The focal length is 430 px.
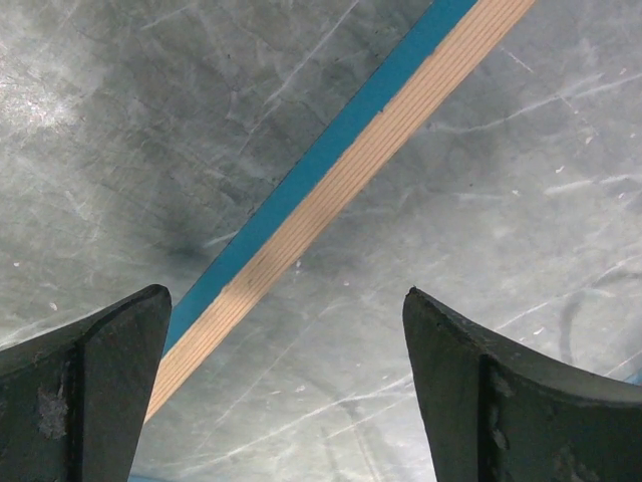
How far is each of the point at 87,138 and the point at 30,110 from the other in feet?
0.054

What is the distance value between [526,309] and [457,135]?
0.411 ft

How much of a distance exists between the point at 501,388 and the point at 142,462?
22.1cm

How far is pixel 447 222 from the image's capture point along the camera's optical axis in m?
0.192

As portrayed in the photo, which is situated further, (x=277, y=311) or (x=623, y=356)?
(x=623, y=356)

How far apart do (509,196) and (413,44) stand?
0.277 feet

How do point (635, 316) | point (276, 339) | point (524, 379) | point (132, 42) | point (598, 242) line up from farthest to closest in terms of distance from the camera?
point (635, 316)
point (598, 242)
point (276, 339)
point (132, 42)
point (524, 379)

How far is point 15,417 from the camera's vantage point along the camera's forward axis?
0.222 feet

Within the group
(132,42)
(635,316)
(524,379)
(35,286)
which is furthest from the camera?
(635,316)

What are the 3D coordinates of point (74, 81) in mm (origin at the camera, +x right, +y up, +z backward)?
(-71, 46, -122)

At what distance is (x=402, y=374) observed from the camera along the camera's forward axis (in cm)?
24.6

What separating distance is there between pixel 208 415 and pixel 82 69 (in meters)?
0.173

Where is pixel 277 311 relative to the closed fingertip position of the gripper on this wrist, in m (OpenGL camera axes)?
(-0.007, -0.013, -0.046)

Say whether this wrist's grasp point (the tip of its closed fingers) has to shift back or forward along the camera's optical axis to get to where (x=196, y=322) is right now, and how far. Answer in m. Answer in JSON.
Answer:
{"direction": "forward", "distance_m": 0.035}

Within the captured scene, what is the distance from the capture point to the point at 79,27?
0.115 m

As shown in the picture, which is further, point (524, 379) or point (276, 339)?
point (276, 339)

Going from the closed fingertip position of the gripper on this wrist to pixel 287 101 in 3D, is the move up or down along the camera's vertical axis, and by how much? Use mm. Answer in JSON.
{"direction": "up", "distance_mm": 64}

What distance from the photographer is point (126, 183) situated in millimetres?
142

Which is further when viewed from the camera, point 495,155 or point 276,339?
point 276,339

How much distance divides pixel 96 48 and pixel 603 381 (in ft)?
0.468

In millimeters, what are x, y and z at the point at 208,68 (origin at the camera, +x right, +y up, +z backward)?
(-34, 52, -130)

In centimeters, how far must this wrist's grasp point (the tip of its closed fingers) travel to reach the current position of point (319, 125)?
6.0

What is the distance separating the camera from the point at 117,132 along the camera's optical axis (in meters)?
0.133

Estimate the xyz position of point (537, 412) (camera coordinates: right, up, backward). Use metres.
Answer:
(0.033, -0.026, -0.066)

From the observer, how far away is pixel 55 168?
0.437 ft

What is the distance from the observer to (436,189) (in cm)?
17.9

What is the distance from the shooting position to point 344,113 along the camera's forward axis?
150 mm
